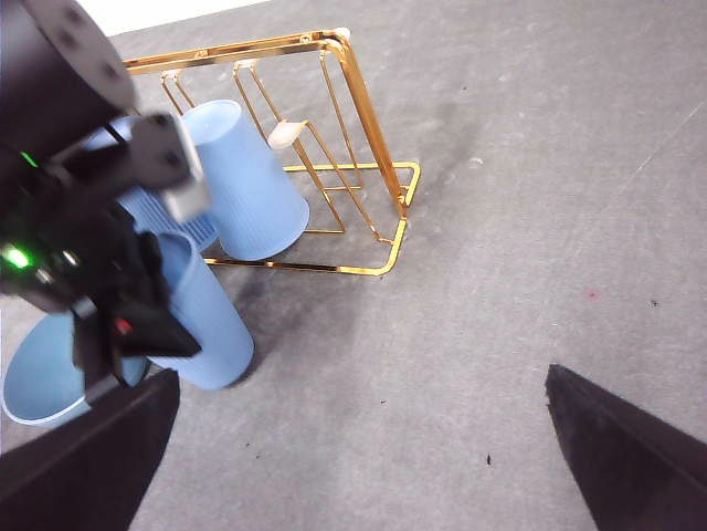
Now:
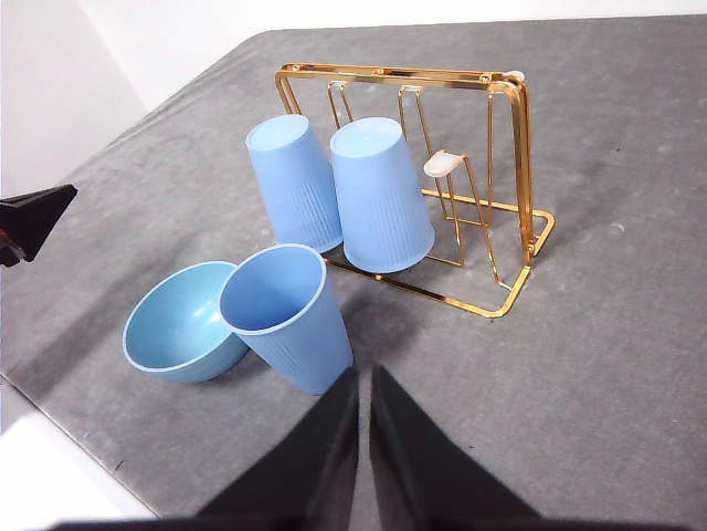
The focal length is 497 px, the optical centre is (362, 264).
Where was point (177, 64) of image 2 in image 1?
hidden
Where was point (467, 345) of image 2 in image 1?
[363, 307]
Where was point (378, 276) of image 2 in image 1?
[266, 262]
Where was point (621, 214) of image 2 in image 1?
[477, 148]
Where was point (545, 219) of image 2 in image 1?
[411, 169]
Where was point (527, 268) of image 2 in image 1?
[403, 219]
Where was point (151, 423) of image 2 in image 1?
hidden
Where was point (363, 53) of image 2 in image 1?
[208, 42]
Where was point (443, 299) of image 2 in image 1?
[332, 269]
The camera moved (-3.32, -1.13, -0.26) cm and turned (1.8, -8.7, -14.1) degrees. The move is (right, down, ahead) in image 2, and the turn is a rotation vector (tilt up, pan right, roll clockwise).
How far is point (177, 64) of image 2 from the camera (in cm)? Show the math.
Same point in image 1: hidden, so can't triangulate
Depth by eye ≈ 121.4 cm
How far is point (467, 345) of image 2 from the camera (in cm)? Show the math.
Same point in image 1: (363, 307)
Lens distortion: small
Corrected for the turn = (363, 307) rotated by (-1.8, 8.7, 14.1) degrees = (426, 331)
Shift in x = 426 - 467 = -41 px
Pixels from centre = 426 - 362 = 64 px
Depth = (focal length * move right - pixels from centre * move ahead) / shift = (497 * (-3.32) - 64 * (-0.26)) / (-41) = (-1650.04 - (-16.64)) / (-41) = -1633.4 / (-41) = 39.8 cm
